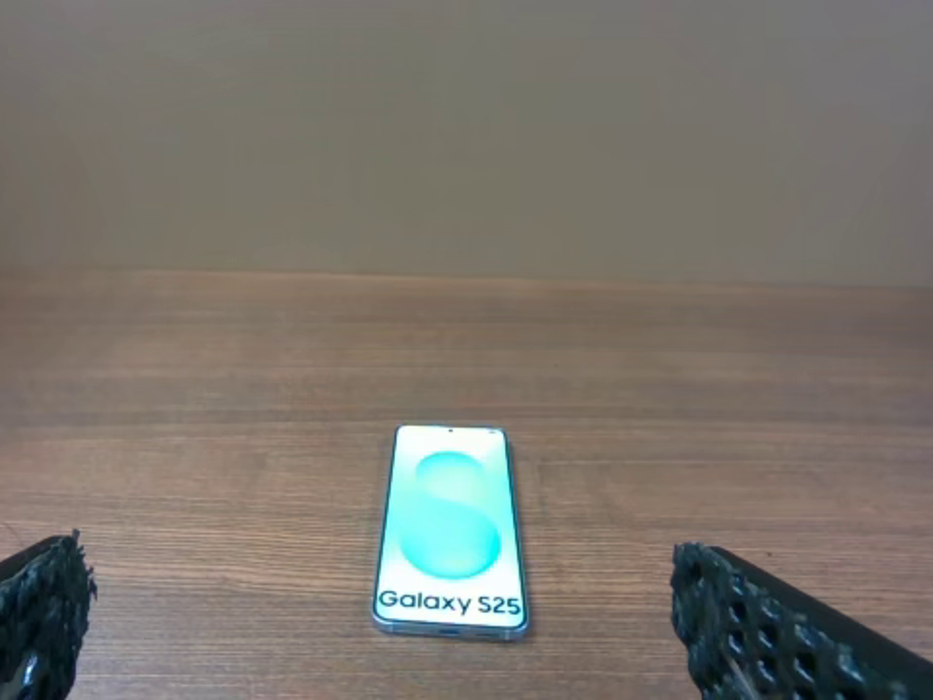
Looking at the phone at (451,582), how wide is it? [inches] 2.7 in
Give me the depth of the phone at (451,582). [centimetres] 29.5 cm
